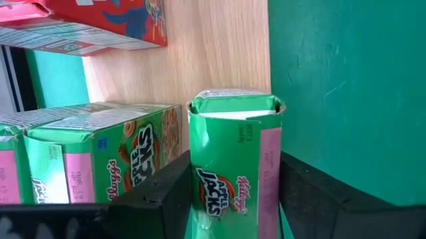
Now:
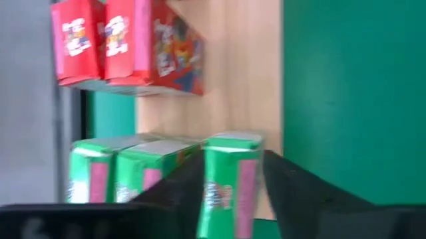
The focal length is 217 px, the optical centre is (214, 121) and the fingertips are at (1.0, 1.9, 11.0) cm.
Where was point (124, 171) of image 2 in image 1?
[36, 159]
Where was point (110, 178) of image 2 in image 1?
[22, 171]
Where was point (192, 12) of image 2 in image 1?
out of view
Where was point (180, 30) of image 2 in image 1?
out of view
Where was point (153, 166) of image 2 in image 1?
[78, 148]
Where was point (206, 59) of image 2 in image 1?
out of view
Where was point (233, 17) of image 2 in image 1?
out of view
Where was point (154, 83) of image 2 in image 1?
[56, 15]
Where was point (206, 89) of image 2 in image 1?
[171, 37]
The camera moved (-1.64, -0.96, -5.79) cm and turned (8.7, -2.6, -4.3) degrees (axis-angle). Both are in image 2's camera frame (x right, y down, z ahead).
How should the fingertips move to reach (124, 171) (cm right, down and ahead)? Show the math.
Same point in image 1: (36, 159)
Lens distortion: small
Without the rotation = (36, 159) rotated by (-8.7, 2.6, 4.3) degrees = (43, 179)
Disparity in x = 43 - 124 = -81 px
Pixels from centre = 43 - 214 = -171 px
Depth = (focal length * move right - pixels from centre * move ahead) / disparity = (217 * (-1.64) - (-171) * (-5.79)) / (-81) = (-355.88 - 990.09) / (-81) = -1345.97 / (-81) = 16.6 cm
Right of the camera ~ -7.1 cm
Down from the camera ~ 3.9 cm
Offset = (right, down, depth) - fingertips = (-7.1, 3.9, 16.6) - (1.0, 1.9, 11.0) = (-8.1, 2.0, 5.6) cm
Would the fingertips close on that exact spot? no
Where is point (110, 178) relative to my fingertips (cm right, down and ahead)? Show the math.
Same point in image 1: (22, 171)
Lens distortion: small
Without the rotation = (22, 171) rotated by (-8.7, 2.6, 4.3) degrees = (27, 190)
Disparity in x = 27 - 110 = -83 px
Pixels from centre = 27 - 214 = -187 px
Depth = (focal length * move right - pixels from centre * move ahead) / disparity = (217 * (-1.64) - (-187) * (-5.79)) / (-83) = (-355.88 - 1082.73) / (-83) = -1438.61 / (-83) = 17.3 cm
Right of the camera ~ -8.5 cm
Down from the camera ~ 4.6 cm
Offset = (right, down, depth) - fingertips = (-8.5, 4.6, 17.3) - (1.0, 1.9, 11.0) = (-9.5, 2.7, 6.3) cm
Would the fingertips close on that exact spot? no
